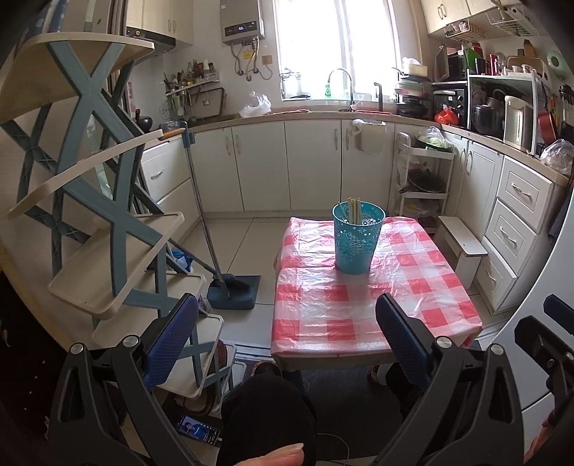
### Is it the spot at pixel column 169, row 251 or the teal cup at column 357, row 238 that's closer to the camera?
teal cup at column 357, row 238

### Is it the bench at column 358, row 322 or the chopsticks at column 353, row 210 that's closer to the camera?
bench

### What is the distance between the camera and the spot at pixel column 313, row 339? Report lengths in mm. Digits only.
403

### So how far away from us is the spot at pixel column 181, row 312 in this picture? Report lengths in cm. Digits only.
9.1

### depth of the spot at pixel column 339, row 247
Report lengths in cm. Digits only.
54.3

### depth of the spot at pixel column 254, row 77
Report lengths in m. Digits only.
1.576

